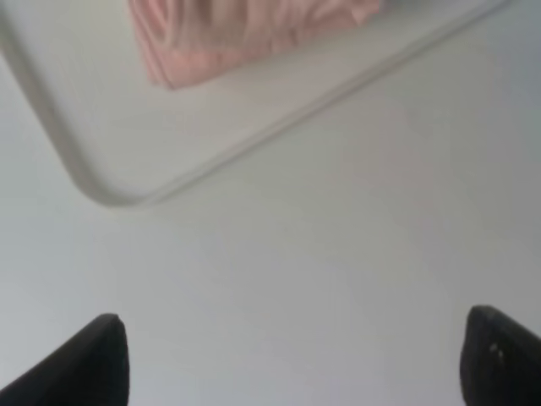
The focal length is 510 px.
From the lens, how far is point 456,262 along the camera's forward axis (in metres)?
0.316

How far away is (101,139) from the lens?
306mm

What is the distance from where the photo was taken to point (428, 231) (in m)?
0.317

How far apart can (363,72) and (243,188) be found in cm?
10.4

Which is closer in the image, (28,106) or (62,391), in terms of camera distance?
(62,391)

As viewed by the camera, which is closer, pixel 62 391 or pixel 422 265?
pixel 62 391

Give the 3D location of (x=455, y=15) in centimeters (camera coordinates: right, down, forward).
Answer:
(11.2, -11.8, 32.2)

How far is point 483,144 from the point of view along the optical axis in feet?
1.049

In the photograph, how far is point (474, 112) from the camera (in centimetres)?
32.0

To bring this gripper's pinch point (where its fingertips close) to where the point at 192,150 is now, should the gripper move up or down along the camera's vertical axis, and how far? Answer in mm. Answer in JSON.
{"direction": "up", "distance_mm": 64}

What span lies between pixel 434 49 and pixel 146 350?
9.97 inches

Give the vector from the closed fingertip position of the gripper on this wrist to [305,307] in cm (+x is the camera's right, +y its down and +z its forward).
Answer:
(1.5, 3.1, 18.8)

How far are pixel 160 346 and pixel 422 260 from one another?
0.544 feet

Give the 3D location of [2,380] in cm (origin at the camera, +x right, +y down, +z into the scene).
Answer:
(-15.8, 10.1, 29.9)

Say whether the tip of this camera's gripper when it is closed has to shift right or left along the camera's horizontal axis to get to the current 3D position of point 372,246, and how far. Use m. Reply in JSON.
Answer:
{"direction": "right", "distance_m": 0.057}

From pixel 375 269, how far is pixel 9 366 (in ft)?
0.731

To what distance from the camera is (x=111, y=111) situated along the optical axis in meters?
0.307

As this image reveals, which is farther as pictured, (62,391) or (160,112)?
(160,112)

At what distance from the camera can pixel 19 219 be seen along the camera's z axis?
0.995 feet

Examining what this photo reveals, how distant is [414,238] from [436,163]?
0.158 feet

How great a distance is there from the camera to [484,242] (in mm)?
317

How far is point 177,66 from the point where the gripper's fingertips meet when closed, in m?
0.176

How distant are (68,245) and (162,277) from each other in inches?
2.28

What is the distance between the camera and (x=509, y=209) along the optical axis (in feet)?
1.044

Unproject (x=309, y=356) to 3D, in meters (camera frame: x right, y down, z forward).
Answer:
(0.021, 0.091, 0.310)
